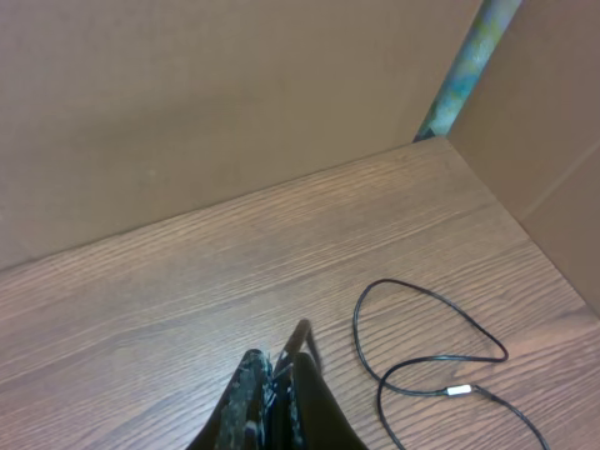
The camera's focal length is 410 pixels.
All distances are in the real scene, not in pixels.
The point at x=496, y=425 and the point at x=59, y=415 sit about 54.0 centimetres from each other.
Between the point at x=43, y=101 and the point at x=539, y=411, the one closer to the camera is the point at x=43, y=101.
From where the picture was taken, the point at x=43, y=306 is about 54.0 centimetres away.
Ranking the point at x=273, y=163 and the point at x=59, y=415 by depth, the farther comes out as the point at x=273, y=163.
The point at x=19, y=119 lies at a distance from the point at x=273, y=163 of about 34.0 centimetres.
